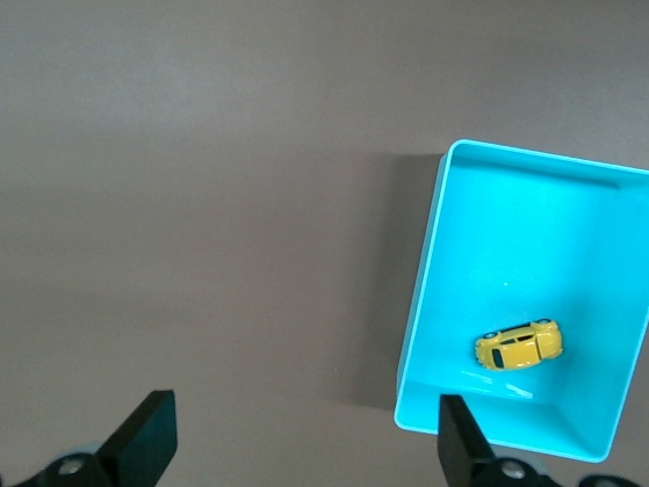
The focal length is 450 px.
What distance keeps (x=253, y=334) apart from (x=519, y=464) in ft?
1.710

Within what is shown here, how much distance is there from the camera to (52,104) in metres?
0.573

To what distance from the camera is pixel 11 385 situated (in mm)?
643

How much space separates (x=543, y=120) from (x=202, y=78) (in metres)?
0.416

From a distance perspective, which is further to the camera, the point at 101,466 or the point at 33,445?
the point at 33,445

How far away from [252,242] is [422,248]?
0.708 feet

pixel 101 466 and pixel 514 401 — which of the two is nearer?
pixel 101 466

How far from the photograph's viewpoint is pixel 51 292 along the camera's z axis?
61.5cm

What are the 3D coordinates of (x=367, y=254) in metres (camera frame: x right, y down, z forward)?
(0.055, 0.014, 0.571)

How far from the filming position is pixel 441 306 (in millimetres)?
575

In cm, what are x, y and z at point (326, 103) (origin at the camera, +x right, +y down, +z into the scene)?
(0.3, -17.0, 54.4)

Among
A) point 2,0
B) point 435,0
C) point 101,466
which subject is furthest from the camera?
point 2,0

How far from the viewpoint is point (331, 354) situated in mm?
596

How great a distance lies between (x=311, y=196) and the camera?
0.564 meters

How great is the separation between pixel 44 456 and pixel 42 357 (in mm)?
151

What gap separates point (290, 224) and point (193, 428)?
320mm

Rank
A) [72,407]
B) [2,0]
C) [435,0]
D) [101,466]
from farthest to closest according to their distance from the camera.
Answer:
[72,407]
[2,0]
[435,0]
[101,466]

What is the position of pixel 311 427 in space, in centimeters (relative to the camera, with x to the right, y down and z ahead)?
(-1.7, 25.2, 61.6)

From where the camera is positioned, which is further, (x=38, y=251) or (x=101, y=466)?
(x=38, y=251)

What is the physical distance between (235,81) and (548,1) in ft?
1.247

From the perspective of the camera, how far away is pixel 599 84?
0.514 metres

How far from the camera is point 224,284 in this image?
593mm

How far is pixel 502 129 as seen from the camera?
53.2 centimetres
